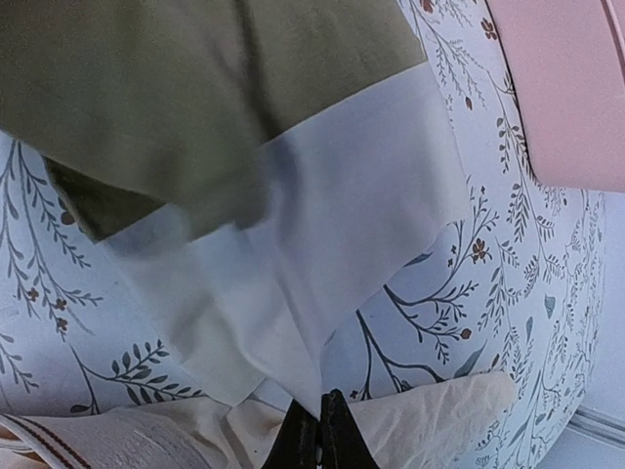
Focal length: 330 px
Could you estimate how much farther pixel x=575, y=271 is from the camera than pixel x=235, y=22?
157 mm
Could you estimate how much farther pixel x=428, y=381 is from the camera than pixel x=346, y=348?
27 mm
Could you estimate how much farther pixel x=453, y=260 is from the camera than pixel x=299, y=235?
39 mm
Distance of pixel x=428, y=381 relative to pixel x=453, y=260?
65 mm
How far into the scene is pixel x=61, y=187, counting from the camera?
74 mm
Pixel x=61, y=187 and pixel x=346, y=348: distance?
117 mm
